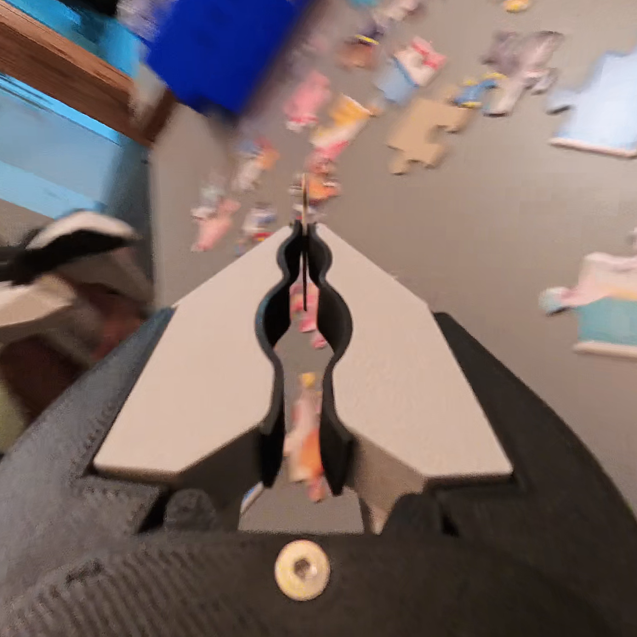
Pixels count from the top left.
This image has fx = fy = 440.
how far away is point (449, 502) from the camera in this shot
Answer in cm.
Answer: About 6.5cm.
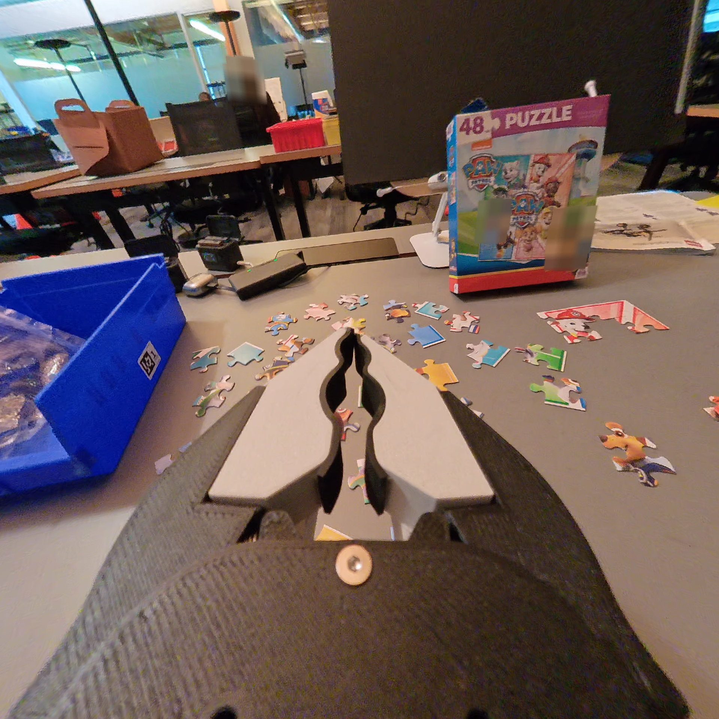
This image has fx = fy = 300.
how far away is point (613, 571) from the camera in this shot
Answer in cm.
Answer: About 18.7cm.
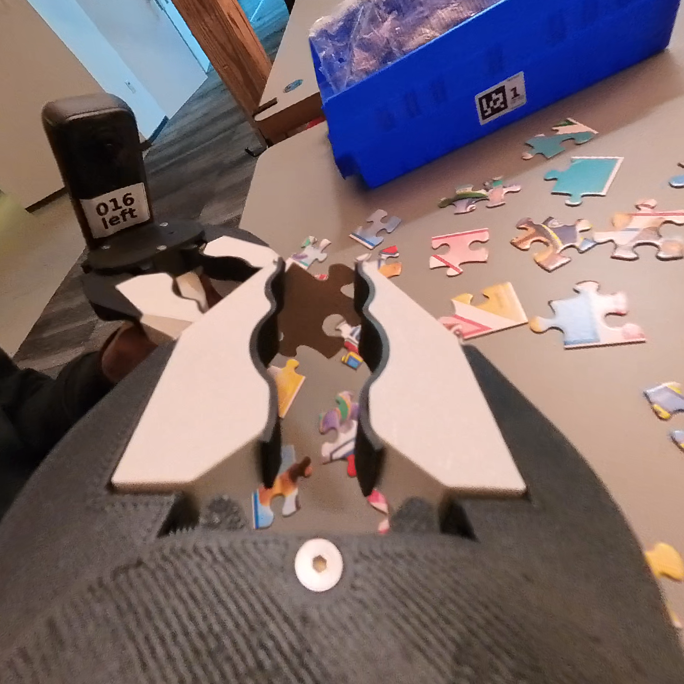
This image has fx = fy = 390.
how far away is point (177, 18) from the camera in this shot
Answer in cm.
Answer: About 388.5cm.
